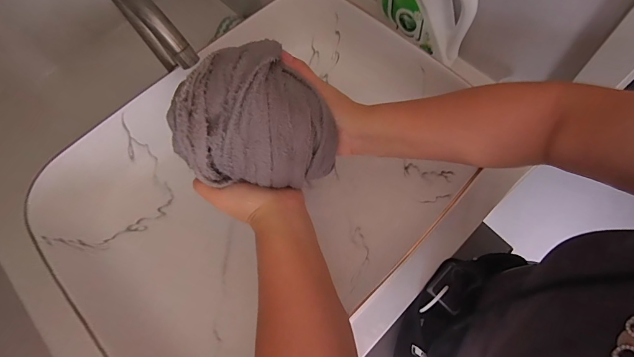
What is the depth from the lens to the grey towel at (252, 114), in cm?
35.2
